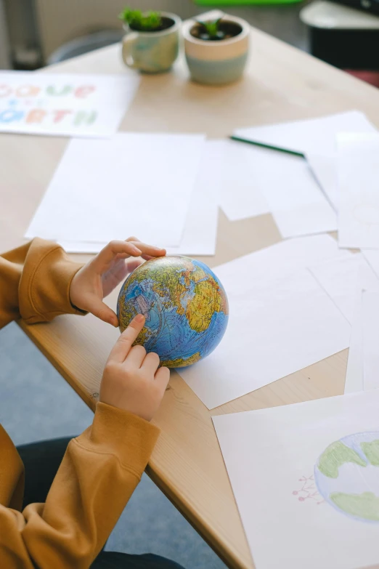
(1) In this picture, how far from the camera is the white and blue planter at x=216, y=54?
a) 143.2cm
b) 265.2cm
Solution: a)
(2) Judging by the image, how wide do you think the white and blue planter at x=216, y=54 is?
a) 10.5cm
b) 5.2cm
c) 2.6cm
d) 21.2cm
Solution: a)
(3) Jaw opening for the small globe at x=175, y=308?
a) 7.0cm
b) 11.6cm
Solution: b)
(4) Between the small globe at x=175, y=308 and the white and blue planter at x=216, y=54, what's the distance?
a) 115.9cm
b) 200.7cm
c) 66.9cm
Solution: c)
